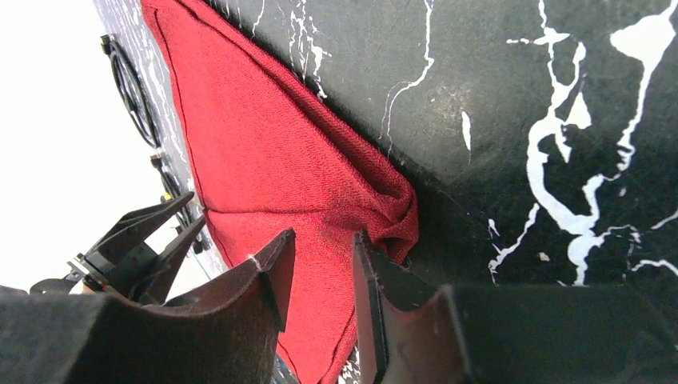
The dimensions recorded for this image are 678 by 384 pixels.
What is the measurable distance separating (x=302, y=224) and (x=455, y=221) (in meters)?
0.094

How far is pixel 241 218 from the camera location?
272 mm

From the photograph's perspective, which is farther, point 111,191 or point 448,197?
point 111,191

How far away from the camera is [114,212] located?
66.1 centimetres

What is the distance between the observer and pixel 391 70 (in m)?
0.104

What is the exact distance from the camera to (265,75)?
155mm

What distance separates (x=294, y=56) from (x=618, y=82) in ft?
0.366

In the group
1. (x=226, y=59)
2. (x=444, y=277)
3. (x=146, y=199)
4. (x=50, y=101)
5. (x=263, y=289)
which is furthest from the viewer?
(x=146, y=199)

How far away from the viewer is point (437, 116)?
9.7 centimetres

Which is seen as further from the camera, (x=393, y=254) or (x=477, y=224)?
(x=393, y=254)

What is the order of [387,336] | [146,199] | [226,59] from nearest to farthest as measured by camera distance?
1. [387,336]
2. [226,59]
3. [146,199]

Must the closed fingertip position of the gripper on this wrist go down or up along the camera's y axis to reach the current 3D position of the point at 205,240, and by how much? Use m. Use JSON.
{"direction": "down", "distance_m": 0.053}

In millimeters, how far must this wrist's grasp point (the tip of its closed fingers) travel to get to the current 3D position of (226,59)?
108

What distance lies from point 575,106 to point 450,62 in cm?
3.1

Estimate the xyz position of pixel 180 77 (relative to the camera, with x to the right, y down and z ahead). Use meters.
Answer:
(-0.123, -0.092, 0.267)

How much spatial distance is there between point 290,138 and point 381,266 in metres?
0.085

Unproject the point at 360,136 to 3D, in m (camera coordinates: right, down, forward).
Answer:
(0.008, -0.022, 0.127)

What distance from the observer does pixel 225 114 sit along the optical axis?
0.719ft

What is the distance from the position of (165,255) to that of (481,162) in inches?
13.85

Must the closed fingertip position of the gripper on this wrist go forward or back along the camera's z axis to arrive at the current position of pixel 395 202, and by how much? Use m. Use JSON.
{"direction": "back", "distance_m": 0.032}

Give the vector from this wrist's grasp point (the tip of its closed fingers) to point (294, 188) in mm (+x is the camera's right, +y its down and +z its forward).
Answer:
(-15, -21, 30)

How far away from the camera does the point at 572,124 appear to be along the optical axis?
0.070m

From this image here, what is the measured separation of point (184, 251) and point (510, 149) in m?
0.359

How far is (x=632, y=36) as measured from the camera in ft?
0.191

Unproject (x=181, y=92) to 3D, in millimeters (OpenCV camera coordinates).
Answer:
(-128, -84, 279)

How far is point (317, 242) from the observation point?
177 mm

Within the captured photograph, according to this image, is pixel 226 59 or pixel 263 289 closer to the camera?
pixel 263 289
